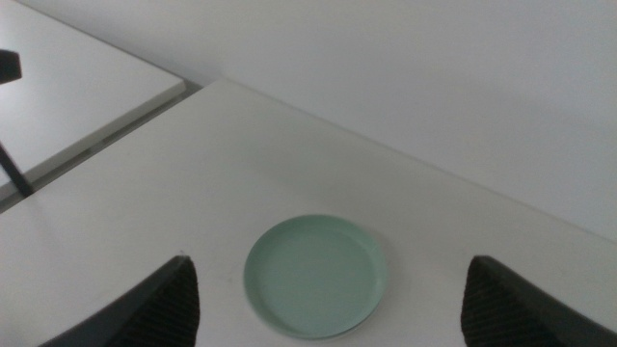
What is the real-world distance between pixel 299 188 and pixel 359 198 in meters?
0.097

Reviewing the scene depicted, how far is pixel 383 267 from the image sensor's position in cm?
58.7

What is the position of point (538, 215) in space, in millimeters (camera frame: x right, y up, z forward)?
(348, -65, 665)

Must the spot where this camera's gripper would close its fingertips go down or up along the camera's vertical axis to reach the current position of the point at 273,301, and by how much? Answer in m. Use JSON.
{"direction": "down", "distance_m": 0.135}

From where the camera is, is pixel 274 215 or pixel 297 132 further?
pixel 297 132

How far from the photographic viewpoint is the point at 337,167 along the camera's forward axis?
0.736m

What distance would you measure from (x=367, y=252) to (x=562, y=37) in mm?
356

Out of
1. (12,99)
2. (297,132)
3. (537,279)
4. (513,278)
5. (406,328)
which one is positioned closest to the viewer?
(513,278)

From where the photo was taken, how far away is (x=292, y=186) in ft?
2.317

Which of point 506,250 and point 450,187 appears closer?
point 506,250

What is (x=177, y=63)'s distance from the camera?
1.015 meters

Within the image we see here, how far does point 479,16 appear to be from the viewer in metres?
0.539

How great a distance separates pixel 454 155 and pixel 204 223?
0.403 metres

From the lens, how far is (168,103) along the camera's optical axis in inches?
37.08

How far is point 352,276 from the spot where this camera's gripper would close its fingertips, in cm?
48.6

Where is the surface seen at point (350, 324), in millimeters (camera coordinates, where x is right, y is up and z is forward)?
(51, -186, 536)

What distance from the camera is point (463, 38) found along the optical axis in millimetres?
568

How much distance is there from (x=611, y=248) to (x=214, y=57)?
30.67 inches

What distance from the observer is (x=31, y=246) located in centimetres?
63.8

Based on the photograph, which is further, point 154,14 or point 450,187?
point 154,14

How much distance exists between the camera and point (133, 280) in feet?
1.942

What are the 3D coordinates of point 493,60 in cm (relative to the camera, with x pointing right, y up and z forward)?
(23.6, 14.4, 56.2)

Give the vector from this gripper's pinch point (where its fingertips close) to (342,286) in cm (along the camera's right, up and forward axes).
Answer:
(3.8, -12.0, 46.0)

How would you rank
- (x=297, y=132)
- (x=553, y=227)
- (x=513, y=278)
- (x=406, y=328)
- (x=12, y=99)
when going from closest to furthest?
(x=513, y=278)
(x=406, y=328)
(x=553, y=227)
(x=297, y=132)
(x=12, y=99)

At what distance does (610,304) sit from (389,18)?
0.477 m

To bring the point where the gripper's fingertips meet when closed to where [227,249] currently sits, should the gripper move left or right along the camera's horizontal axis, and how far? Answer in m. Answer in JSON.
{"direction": "left", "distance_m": 0.123}

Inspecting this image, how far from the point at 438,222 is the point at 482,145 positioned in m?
0.132
